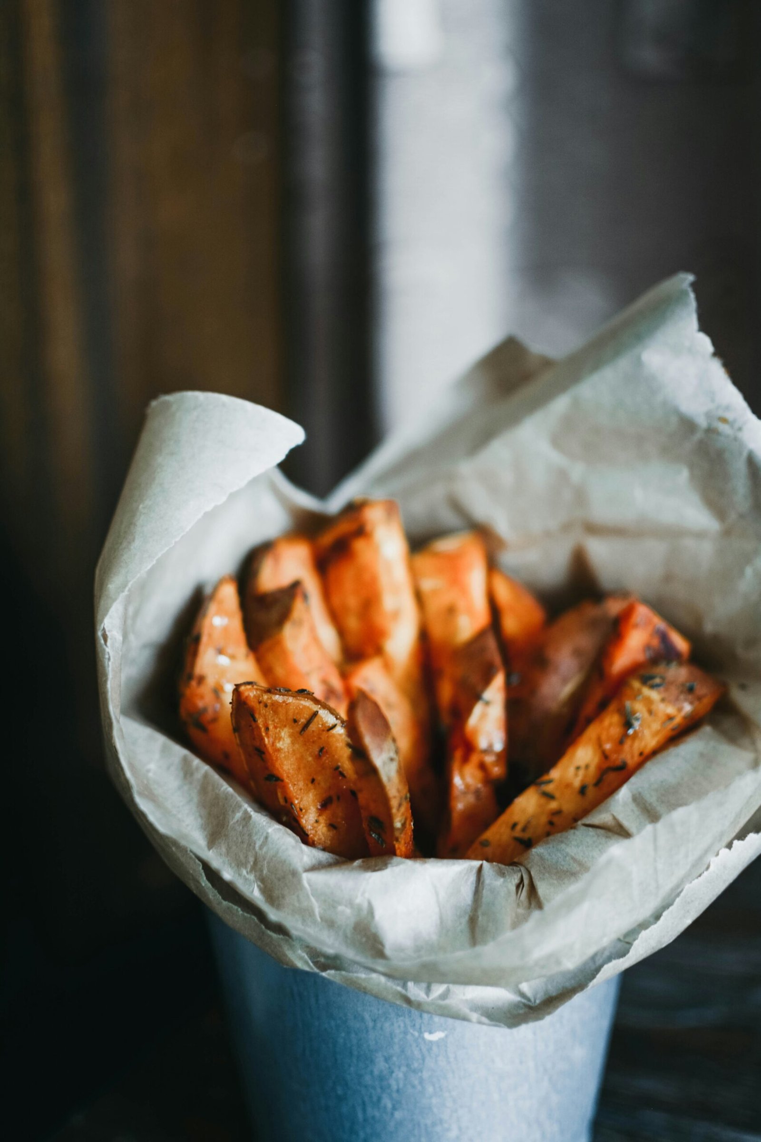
distance from the sweet potato fry located at (601, 758) to pixel (296, 705)?
Answer:
~7.2 centimetres
Is the sweet potato fry located at (601, 758) or is pixel (6, 539) the farther one from the camera?
Answer:
pixel (6, 539)
Looking at this photo, is pixel (14, 287) or pixel (240, 437) farther from where the picture was taken?
Answer:
pixel (14, 287)
Report the depth value at pixel (296, 705).
Answer:
~20.2 centimetres
How far do you reckon pixel (6, 539) is from pixel (240, 437)?
Answer:
~11.7 centimetres
